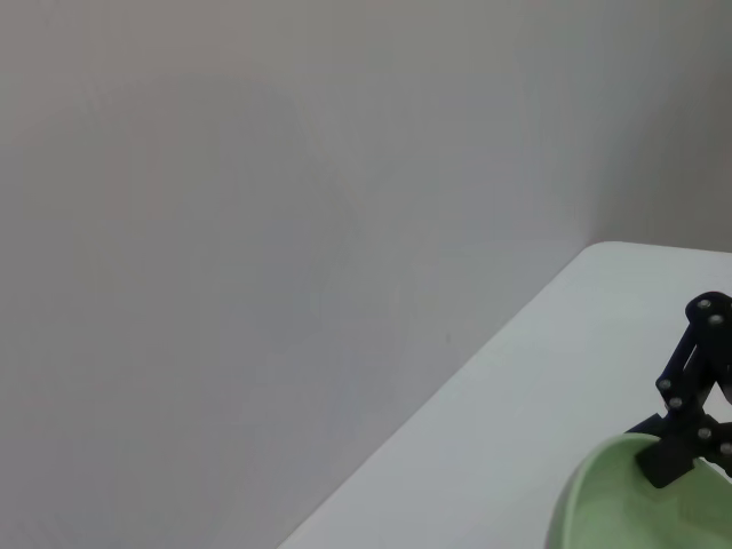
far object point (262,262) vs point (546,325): point (546,325)
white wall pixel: (285,228)
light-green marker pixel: not visible
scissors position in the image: no scissors in view
